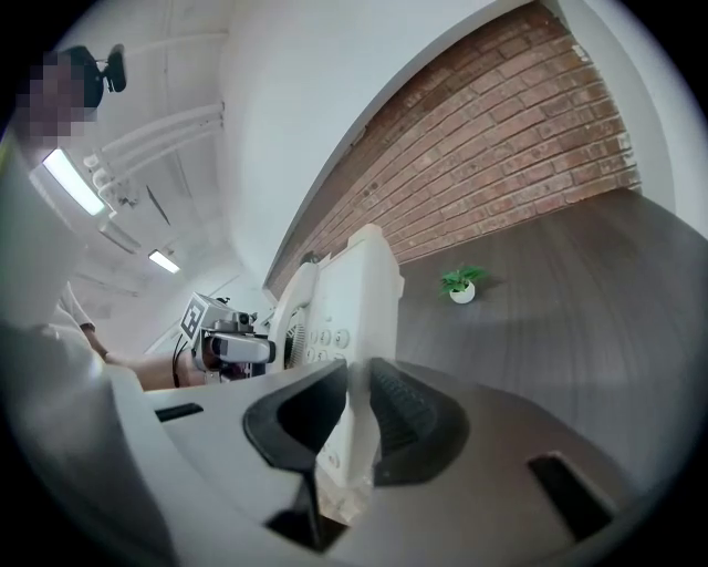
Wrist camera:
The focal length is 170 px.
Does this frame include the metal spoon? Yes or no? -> no
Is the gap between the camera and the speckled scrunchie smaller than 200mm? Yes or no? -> I don't see the speckled scrunchie anywhere in the frame.
Does this frame include the keypad? Yes or no? -> yes
